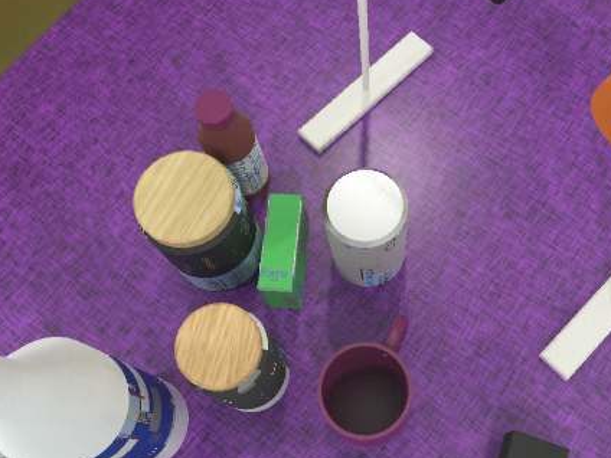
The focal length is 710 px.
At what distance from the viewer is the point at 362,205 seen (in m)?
0.539

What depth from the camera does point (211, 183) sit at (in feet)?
1.771

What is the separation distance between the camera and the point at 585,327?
23.51 inches

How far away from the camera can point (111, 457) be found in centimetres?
49.6

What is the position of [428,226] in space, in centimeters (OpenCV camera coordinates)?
(11.5, -0.2, 65.5)

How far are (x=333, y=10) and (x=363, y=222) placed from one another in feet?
1.017

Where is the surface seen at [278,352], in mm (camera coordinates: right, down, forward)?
(-20, 96, 564)

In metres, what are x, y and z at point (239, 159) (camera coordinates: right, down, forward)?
(-0.054, -0.059, 0.600)

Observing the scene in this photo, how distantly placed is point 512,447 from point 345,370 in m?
0.145

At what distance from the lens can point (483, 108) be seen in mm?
690

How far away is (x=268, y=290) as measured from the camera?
0.586 meters

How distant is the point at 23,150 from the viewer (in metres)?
0.727

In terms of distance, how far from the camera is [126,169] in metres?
0.708

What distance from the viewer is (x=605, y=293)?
60.5 centimetres
